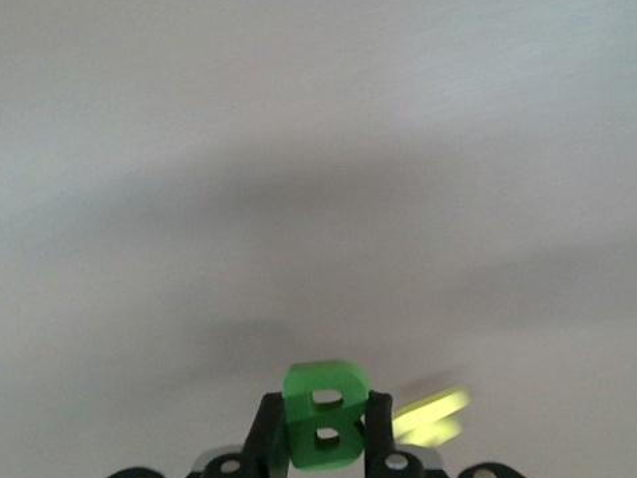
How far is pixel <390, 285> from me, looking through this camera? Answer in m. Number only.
0.223
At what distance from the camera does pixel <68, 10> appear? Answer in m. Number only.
0.217
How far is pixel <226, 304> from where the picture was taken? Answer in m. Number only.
0.237
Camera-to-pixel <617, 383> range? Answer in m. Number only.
0.217
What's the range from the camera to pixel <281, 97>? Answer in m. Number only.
0.211
